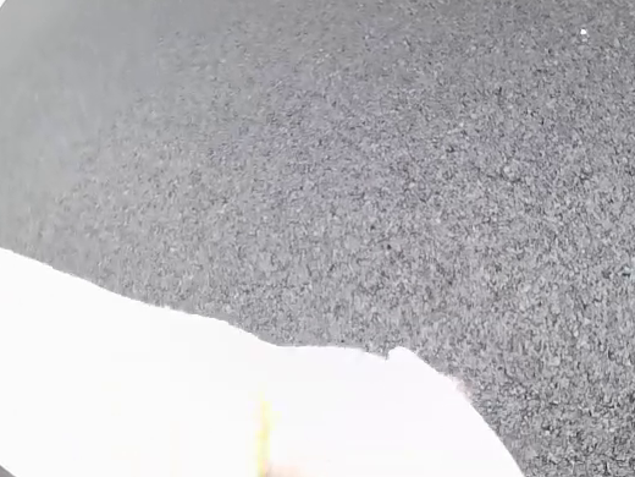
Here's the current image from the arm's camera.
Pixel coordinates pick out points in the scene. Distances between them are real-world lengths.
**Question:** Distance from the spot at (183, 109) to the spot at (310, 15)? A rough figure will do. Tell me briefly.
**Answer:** About 0.09 m apart.

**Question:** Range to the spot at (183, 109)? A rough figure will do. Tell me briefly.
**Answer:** 0.36 m from the camera.

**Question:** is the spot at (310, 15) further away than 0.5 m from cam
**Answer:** No.

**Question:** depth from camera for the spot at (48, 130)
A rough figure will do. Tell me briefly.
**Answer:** It's 0.45 m away.

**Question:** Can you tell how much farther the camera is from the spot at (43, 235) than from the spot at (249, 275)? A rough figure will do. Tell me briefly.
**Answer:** Just about 0.11 m.

